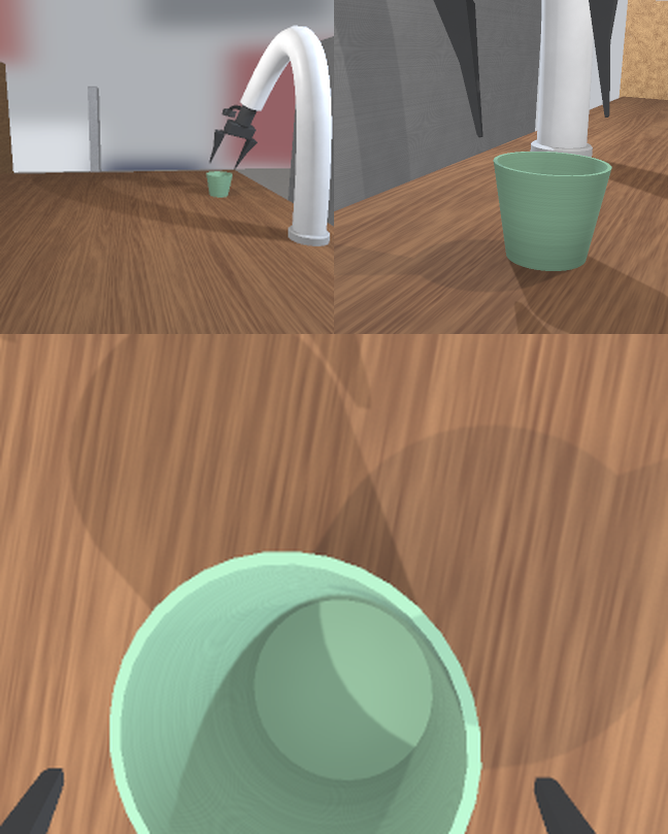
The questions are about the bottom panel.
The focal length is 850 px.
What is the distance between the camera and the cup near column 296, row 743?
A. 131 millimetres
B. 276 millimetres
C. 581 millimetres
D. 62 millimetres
B
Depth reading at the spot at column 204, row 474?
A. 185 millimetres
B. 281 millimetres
B
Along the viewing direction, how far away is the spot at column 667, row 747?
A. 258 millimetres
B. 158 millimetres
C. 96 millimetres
A
